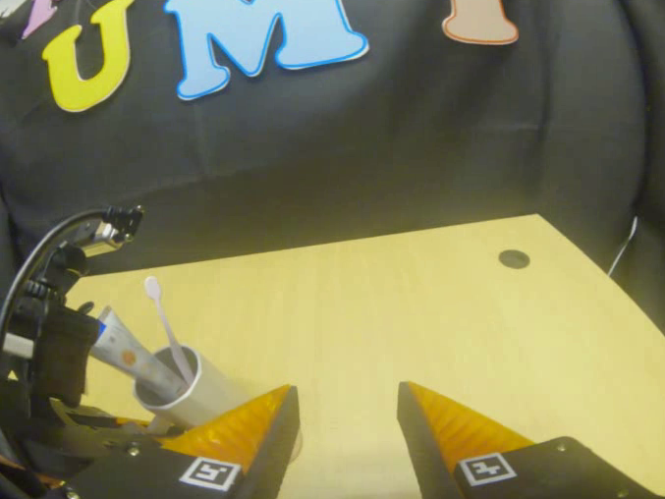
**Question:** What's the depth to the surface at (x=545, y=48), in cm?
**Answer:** 33.4 centimeters.

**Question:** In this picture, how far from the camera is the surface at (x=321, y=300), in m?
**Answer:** 0.469 meters.

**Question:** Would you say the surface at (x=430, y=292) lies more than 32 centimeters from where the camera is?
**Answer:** Yes.

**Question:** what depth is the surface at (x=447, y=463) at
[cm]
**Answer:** 7.2 centimeters.

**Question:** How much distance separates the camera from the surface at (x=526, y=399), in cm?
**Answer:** 24.9 centimeters.

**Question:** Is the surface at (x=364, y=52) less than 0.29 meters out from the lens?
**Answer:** No.

